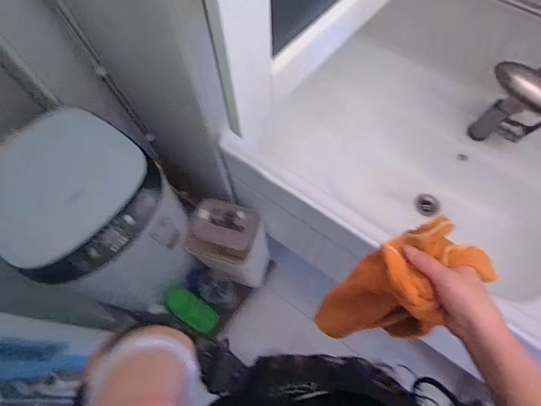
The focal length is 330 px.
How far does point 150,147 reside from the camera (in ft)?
3.42

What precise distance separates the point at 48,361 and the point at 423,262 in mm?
769

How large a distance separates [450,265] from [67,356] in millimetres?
800

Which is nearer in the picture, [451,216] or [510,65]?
[510,65]

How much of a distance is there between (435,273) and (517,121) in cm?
54.5

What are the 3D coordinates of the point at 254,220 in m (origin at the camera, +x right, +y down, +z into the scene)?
(-0.050, 0.054, 1.041)

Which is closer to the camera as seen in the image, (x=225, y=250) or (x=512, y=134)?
(x=512, y=134)

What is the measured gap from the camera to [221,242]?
103.4cm

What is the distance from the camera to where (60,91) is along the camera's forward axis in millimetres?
843

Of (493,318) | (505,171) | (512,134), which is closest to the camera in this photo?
(493,318)

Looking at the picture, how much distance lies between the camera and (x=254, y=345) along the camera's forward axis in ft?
4.29

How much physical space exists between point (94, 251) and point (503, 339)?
0.73 m

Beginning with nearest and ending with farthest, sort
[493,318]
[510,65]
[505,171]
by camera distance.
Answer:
[493,318] < [510,65] < [505,171]

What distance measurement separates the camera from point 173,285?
104.0cm

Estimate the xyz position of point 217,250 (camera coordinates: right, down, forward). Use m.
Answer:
(-0.168, 0.151, 1.039)

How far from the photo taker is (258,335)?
4.322ft

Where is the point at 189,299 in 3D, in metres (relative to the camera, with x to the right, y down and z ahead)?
(-0.269, 0.320, 1.091)

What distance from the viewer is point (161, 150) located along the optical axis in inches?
40.91

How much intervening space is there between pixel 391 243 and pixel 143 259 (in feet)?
2.18

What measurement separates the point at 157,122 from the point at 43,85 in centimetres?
28.9

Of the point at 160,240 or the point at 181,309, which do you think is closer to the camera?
the point at 160,240

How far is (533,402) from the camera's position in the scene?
318 millimetres

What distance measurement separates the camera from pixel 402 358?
1099 millimetres
